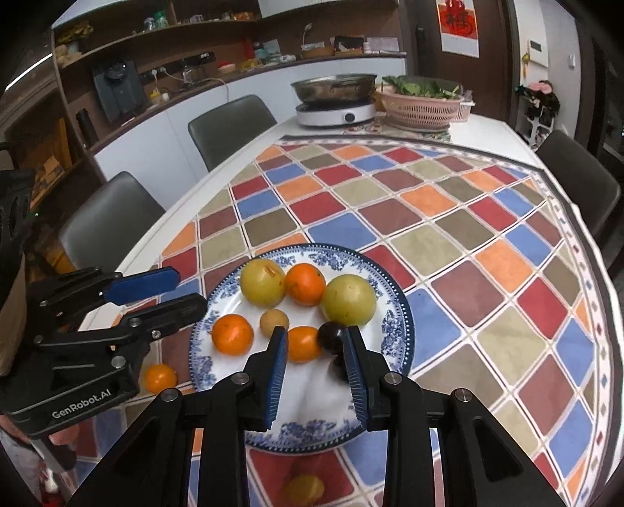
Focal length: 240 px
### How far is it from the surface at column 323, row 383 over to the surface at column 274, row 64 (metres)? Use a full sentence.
Measured point to point, the surface at column 323, row 383 and the surface at column 274, row 64 are 2.114 metres apart.

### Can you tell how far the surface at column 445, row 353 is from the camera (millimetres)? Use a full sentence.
From the viewpoint of this photo, the surface at column 445, row 353 is 183 millimetres away.

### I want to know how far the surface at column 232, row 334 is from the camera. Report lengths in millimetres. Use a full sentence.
Seen from the camera, the surface at column 232, row 334 lies at a depth of 196 millimetres.

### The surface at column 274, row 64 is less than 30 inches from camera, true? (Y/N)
N

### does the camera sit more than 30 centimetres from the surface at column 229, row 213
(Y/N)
Y

